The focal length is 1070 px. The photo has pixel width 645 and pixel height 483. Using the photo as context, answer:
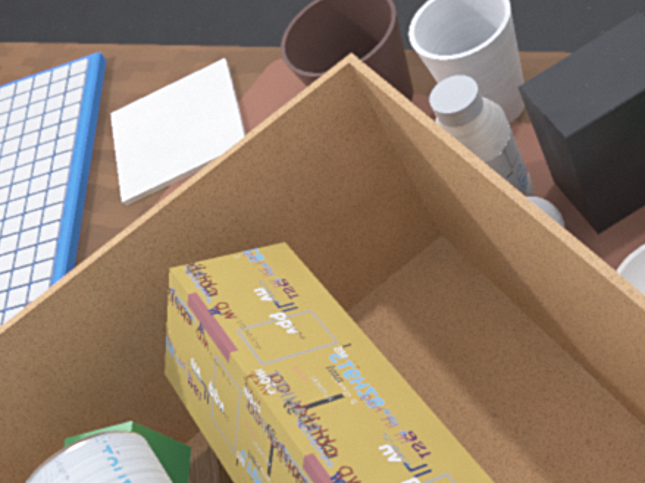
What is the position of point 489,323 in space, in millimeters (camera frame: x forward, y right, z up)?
(656, 103, -51)

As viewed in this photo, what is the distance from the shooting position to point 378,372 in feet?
1.667

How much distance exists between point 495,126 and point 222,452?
10.11 inches

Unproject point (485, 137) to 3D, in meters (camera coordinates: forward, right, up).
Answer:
(0.644, 0.099, 0.063)

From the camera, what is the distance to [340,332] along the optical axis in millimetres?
529

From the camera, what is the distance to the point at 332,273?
678 mm

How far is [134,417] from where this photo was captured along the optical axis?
0.659 metres

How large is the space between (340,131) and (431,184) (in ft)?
0.204

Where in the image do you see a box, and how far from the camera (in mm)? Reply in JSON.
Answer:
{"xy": [619, 121], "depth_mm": 603}

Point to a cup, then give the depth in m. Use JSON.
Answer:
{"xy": [346, 34], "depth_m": 0.809}

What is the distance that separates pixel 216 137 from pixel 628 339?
45.3 cm

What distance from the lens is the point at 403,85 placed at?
779 millimetres

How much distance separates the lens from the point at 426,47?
2.396 feet

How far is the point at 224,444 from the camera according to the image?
0.539 m

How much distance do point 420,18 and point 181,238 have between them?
243 millimetres

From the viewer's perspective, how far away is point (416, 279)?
69.8 cm

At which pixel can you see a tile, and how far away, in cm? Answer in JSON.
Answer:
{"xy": [175, 131], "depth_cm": 88.1}
